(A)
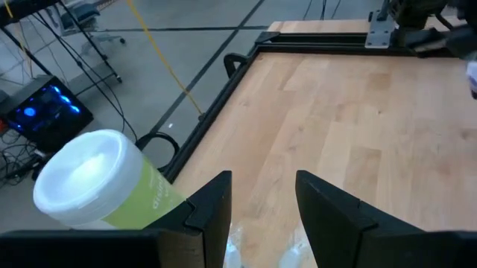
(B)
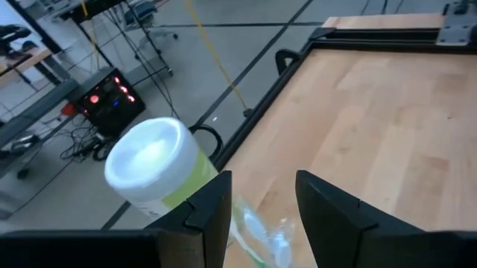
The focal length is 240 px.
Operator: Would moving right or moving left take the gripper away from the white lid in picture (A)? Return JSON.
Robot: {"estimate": "right"}
